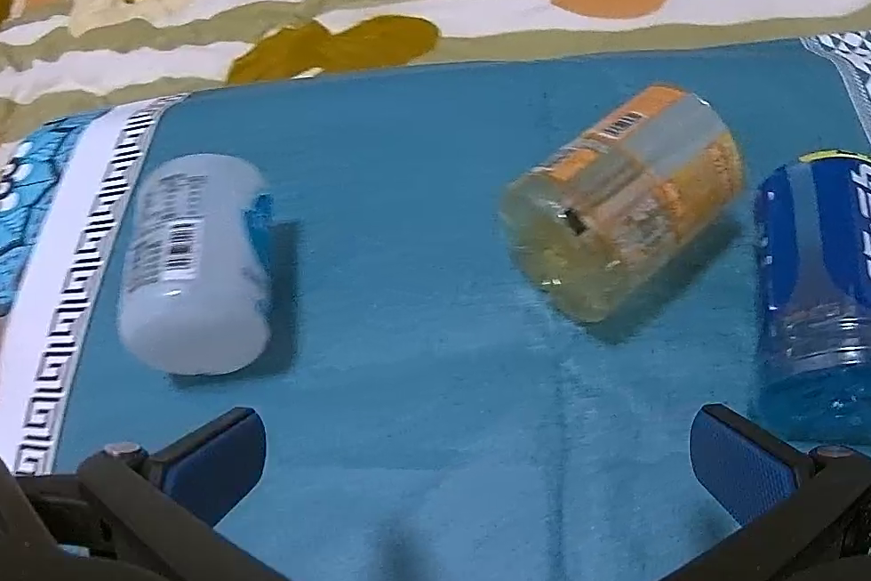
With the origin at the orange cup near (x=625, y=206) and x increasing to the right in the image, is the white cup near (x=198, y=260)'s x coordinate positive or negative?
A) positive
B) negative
B
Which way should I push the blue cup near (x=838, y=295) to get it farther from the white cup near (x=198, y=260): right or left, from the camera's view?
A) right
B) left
A
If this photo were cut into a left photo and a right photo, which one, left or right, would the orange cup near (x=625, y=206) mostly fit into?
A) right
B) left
A
